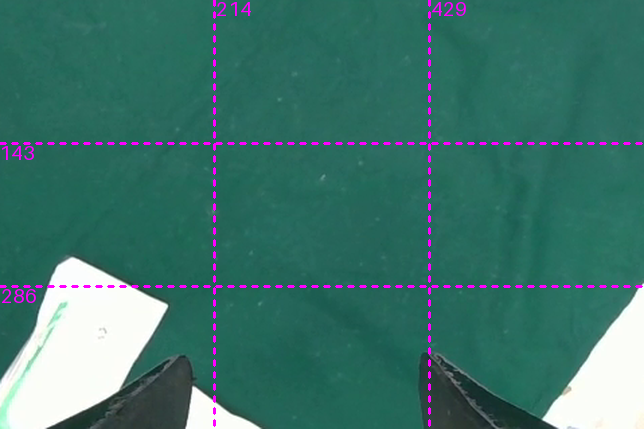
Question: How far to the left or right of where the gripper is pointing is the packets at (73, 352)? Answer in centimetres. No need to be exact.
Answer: That's 13 cm left.

